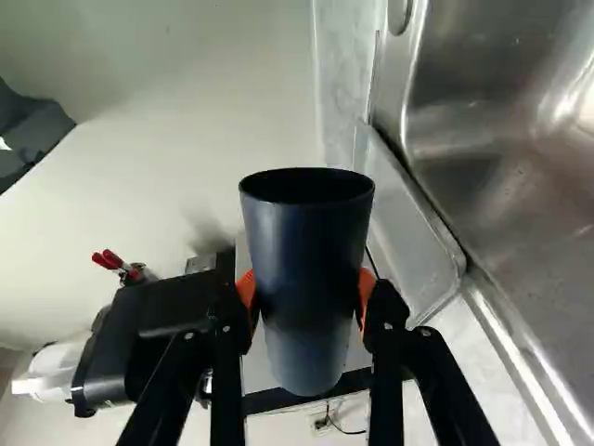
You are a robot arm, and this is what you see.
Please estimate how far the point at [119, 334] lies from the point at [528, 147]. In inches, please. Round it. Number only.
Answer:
30
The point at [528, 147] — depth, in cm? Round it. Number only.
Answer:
28
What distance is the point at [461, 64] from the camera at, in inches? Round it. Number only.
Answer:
10
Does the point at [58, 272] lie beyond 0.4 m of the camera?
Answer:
Yes
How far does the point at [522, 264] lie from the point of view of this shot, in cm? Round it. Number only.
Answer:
21
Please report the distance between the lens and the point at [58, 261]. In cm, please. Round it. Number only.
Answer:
64
